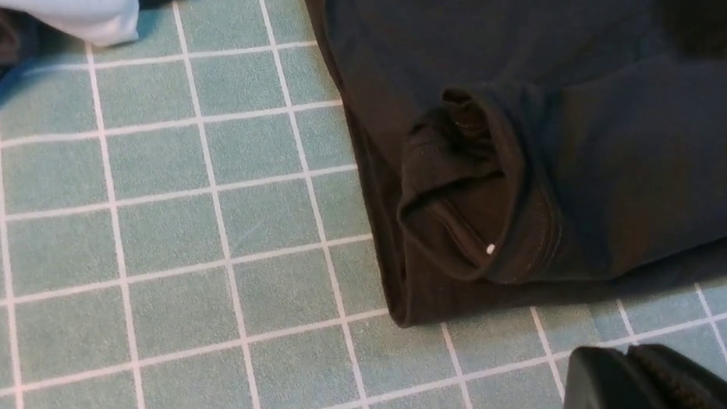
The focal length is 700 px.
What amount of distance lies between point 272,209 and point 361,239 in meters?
0.047

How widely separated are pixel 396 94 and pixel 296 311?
0.133 metres

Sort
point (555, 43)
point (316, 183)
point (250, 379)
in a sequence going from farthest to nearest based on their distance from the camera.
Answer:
point (555, 43)
point (316, 183)
point (250, 379)

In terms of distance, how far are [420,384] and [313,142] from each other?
134 mm

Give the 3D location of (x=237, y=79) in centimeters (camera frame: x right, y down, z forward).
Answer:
(-6.7, -6.6, 37.5)

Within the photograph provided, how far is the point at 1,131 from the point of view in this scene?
34.0 cm

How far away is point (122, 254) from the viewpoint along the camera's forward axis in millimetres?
326

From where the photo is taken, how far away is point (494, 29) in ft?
1.359

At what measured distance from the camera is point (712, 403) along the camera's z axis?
0.097m

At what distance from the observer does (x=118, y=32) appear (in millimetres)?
363

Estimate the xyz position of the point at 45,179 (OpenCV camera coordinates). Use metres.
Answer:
(-0.151, -0.012, 0.334)

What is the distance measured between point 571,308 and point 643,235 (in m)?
0.051

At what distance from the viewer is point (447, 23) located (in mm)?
410

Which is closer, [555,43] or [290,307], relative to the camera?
[290,307]

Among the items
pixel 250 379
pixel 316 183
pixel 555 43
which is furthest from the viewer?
pixel 555 43

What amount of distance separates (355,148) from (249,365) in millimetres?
125

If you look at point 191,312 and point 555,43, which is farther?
point 555,43

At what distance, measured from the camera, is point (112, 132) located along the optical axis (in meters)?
0.350

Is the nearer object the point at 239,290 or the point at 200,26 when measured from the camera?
the point at 239,290

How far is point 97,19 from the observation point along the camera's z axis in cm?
35.2

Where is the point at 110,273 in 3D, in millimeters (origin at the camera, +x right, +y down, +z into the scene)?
(-116, 32, 322)

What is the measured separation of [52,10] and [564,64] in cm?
27.4

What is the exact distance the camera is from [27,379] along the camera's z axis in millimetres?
297
